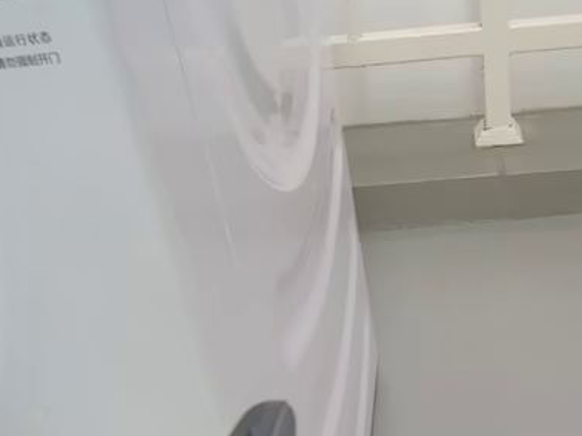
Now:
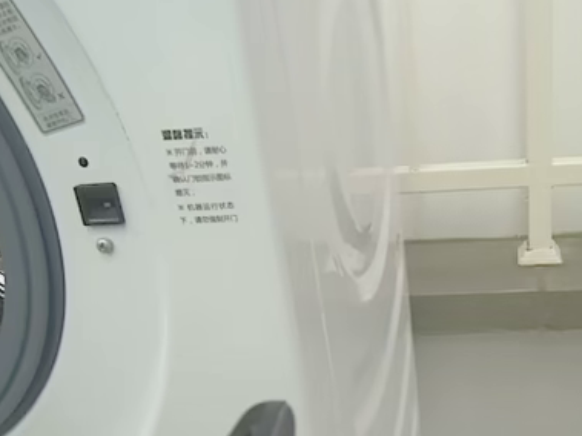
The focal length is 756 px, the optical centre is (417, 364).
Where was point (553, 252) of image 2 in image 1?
[513, 131]
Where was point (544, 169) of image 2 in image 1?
[500, 33]
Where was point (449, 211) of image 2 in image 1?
[394, 89]
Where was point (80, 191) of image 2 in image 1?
out of view
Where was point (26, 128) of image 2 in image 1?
out of view
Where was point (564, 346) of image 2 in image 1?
[528, 237]
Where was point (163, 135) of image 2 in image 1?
out of view
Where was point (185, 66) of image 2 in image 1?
out of view
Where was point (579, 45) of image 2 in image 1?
out of view
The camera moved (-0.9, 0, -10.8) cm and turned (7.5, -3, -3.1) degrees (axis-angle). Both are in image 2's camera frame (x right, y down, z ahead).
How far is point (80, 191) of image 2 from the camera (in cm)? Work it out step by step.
In image 1: out of view, so can't triangulate
Depth by eye: about 38.2 cm
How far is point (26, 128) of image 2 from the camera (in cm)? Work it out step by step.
In image 1: out of view, so can't triangulate
Depth by eye: about 37.1 cm
